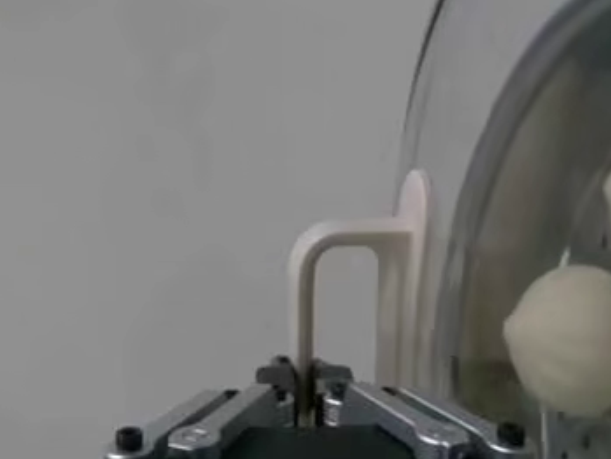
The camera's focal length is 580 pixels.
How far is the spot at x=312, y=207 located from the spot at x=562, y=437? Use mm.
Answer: approx. 279 mm
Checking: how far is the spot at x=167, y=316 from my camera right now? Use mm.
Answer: approx. 530 mm
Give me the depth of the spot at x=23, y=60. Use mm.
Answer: approx. 494 mm
